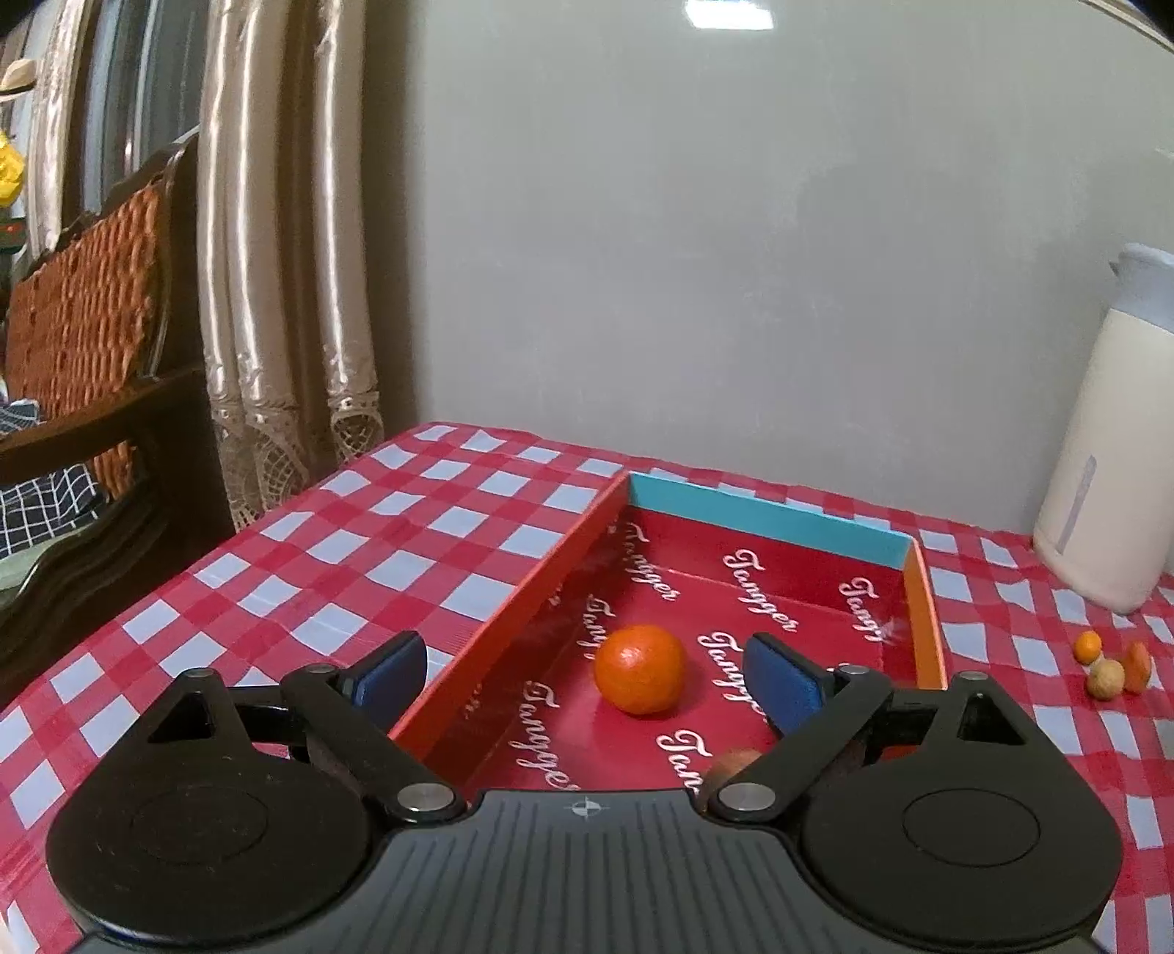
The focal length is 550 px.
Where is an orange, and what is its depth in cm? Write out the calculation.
Pixel: (640, 670)
Edge pixels: (593, 671), (687, 671)
Apparent size = 687 − 593 = 94 px
Actual size ≈ 3.8 cm
Depth = focal length × actual size ÷ apparent size = 550 × 3.8 ÷ 94 = 22.2 cm
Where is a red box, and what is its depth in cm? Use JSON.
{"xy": [514, 624], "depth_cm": 21.1}
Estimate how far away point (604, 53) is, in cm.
37.3
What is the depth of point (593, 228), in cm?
45.7
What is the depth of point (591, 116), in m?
0.408
